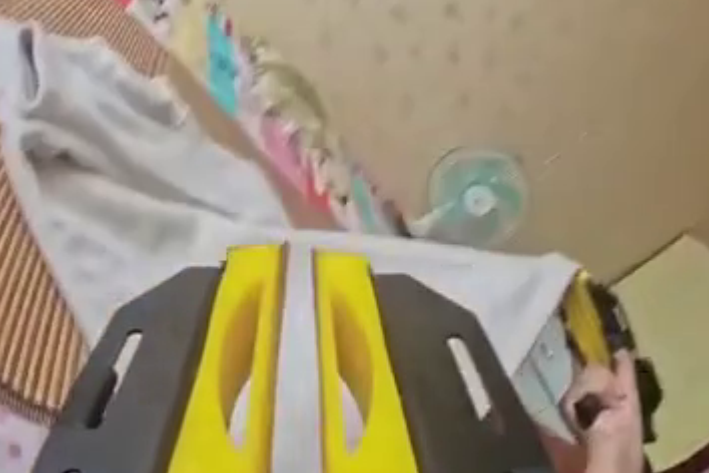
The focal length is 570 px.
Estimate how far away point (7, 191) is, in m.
0.437
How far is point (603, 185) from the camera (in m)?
2.455
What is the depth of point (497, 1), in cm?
190.7
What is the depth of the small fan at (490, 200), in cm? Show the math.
Physical span ~ 38.0 cm
Edge pixels: (429, 190), (528, 207)
Span in the image = sqrt((528 - 429)**2 + (207 - 190)**2) = 100 px
Depth = focal length * physical span / span in the image = 570 * 38.0 / 100 = 216.6 cm
